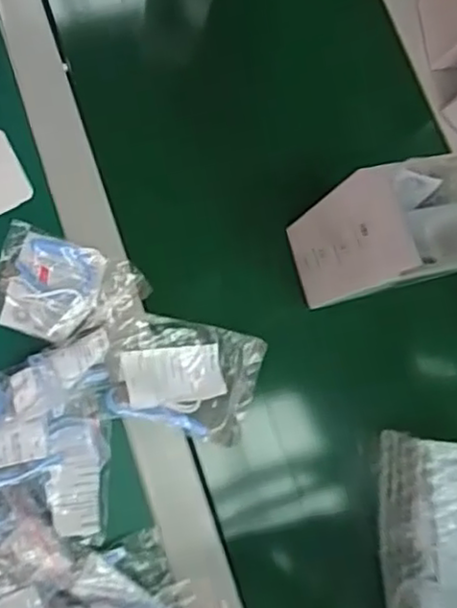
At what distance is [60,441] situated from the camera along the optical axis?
0.492m

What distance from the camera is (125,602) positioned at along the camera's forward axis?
491 millimetres

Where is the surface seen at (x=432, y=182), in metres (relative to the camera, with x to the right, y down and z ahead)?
(0.128, -0.081, 0.430)

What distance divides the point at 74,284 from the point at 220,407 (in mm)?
148

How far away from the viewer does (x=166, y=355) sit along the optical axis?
0.521 meters

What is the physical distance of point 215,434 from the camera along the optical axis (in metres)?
0.519

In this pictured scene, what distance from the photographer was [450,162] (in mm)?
419

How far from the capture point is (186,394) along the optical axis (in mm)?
520

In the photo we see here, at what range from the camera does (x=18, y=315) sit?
501 millimetres

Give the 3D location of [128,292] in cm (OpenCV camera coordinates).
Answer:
(-8.3, -1.2, 52.2)

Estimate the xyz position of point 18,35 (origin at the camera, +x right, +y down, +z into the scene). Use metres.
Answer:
(-0.308, -0.395, 0.880)

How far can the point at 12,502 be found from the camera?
1.578 ft

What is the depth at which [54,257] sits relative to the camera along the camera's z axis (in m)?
0.513

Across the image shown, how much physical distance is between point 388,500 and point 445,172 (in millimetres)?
249
